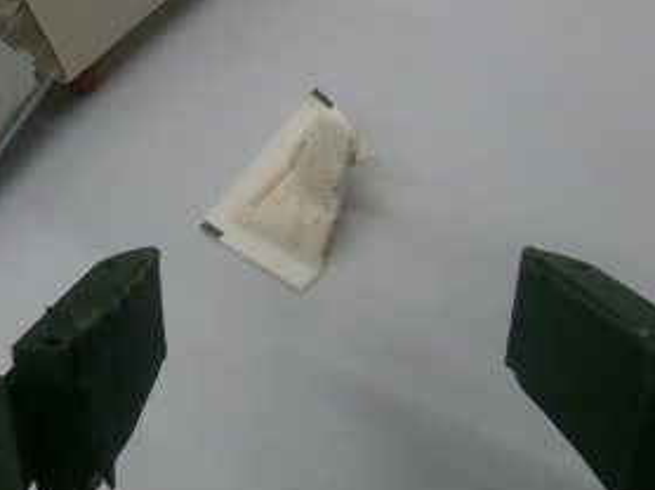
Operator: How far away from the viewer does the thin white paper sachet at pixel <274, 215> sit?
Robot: 17.9 centimeters
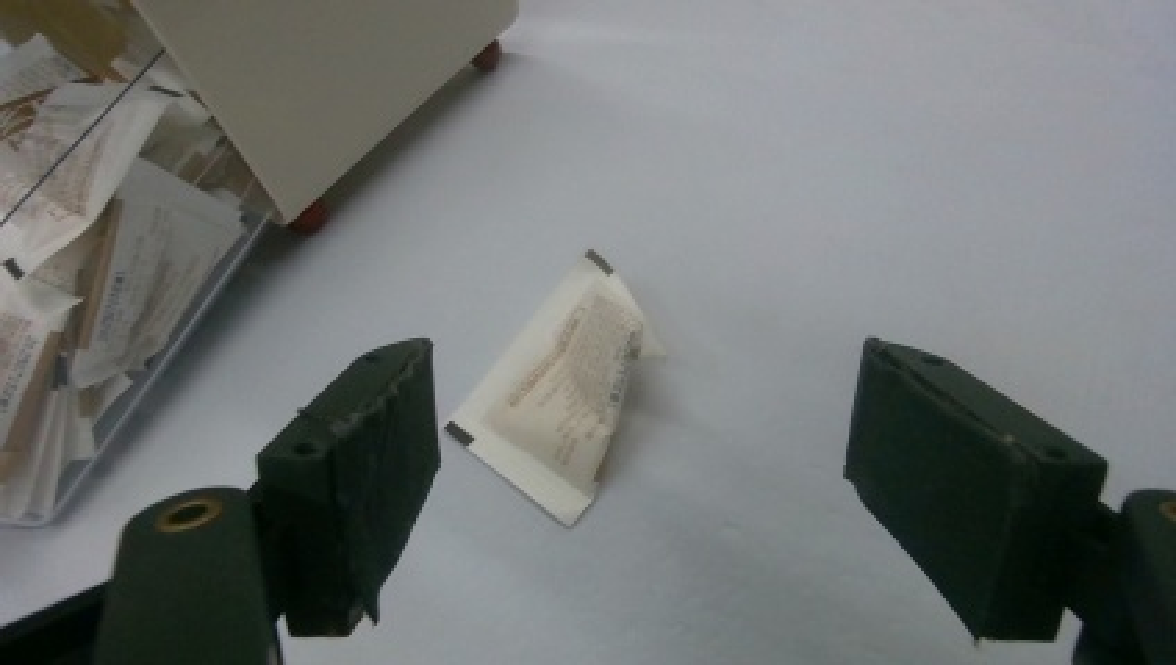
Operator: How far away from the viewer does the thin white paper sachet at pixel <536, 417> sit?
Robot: 16.6 centimeters
